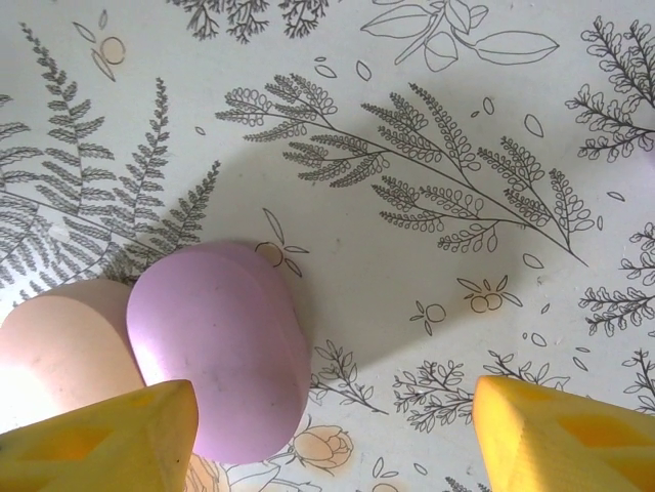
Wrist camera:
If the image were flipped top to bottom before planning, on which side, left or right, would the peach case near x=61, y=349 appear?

Left

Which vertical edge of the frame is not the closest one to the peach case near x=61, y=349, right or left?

Right

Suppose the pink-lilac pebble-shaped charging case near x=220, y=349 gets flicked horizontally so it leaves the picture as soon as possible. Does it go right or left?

Left

